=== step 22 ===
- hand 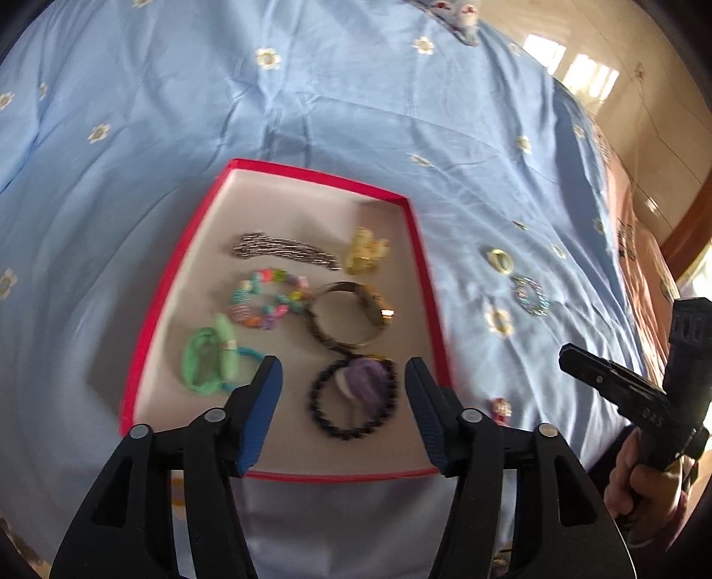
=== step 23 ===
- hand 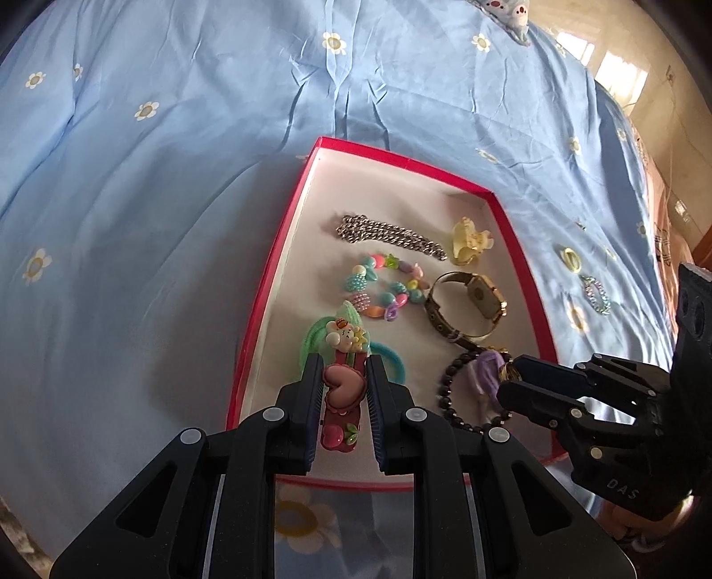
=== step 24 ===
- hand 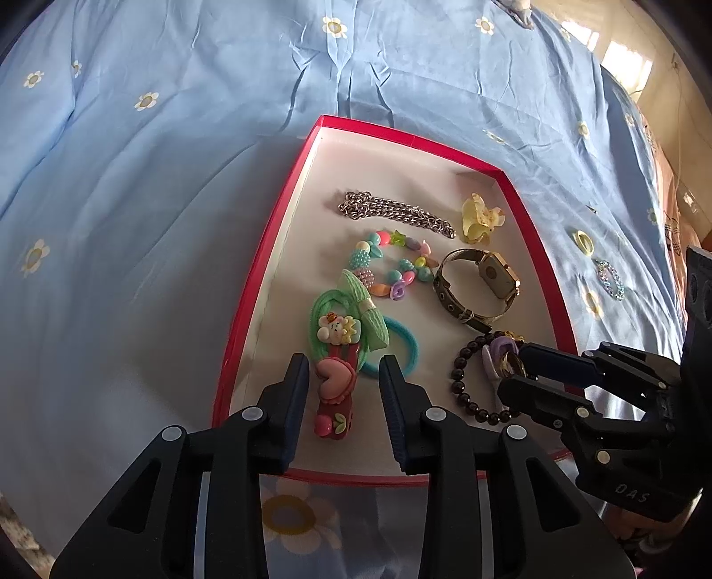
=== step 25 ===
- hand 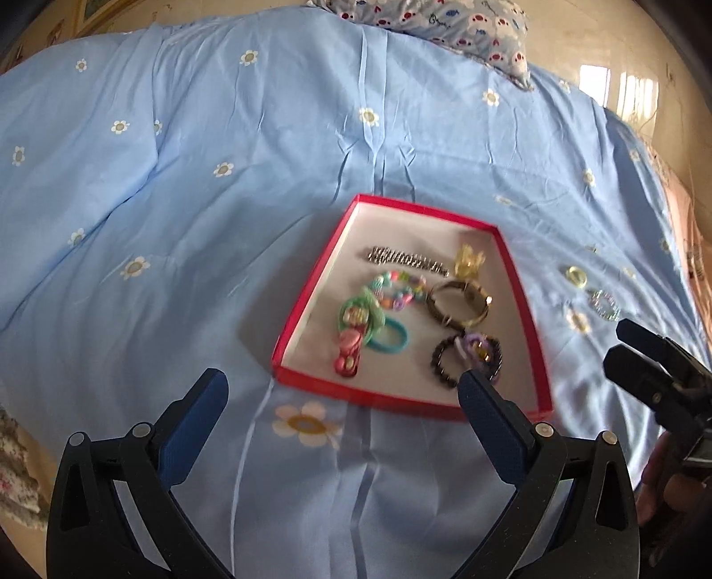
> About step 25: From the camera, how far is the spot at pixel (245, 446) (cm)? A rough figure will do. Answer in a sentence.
The spot at pixel (245, 446) has a depth from the camera of 14 cm.
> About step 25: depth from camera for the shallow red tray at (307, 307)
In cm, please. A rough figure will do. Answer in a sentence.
The camera sees the shallow red tray at (307, 307) at a depth of 23 cm.
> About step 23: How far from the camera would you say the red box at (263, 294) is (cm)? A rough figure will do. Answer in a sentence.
From the look of it, the red box at (263, 294) is 14 cm from the camera.
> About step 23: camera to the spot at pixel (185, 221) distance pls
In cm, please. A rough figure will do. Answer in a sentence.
The estimated depth of the spot at pixel (185, 221) from the camera is 19 cm.
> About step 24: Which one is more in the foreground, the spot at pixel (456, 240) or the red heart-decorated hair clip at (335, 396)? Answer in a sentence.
Comparing the spot at pixel (456, 240) with the red heart-decorated hair clip at (335, 396), the nearer to the camera is the red heart-decorated hair clip at (335, 396).
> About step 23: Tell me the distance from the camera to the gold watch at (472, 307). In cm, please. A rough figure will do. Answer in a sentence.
From the lens, the gold watch at (472, 307) is about 20 cm away.
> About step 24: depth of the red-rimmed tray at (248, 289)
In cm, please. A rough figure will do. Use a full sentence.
The distance from the camera to the red-rimmed tray at (248, 289) comes out to 12 cm.
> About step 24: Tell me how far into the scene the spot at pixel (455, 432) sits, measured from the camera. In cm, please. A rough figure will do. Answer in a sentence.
The camera is separated from the spot at pixel (455, 432) by 7 cm.
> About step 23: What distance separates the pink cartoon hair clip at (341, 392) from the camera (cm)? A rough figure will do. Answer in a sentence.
The pink cartoon hair clip at (341, 392) lies at roughly 11 cm from the camera.
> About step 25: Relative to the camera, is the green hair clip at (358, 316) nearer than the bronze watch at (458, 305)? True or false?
True
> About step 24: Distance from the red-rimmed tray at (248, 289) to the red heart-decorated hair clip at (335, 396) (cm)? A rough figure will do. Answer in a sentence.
A straight line from the red heart-decorated hair clip at (335, 396) to the red-rimmed tray at (248, 289) would be 6 cm long.
